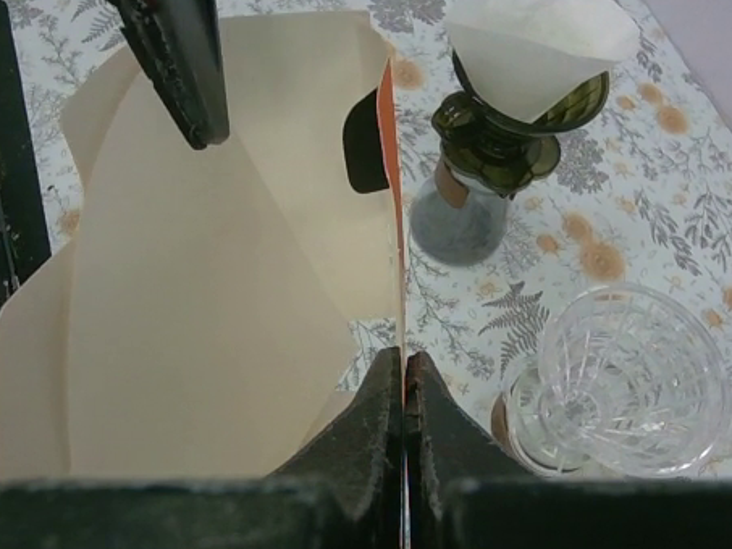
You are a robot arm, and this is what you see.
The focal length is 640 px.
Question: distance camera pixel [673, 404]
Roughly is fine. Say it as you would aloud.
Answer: thirty-three centimetres

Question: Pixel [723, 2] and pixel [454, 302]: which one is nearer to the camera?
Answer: pixel [454, 302]

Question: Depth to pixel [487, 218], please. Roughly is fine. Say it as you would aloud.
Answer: fifty-three centimetres

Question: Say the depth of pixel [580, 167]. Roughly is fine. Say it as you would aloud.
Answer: sixty-four centimetres

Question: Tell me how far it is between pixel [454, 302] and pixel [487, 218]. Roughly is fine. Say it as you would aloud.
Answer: eight centimetres

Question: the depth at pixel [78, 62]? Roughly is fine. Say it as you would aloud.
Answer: sixty-two centimetres

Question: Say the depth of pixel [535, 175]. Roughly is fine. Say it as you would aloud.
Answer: forty-six centimetres

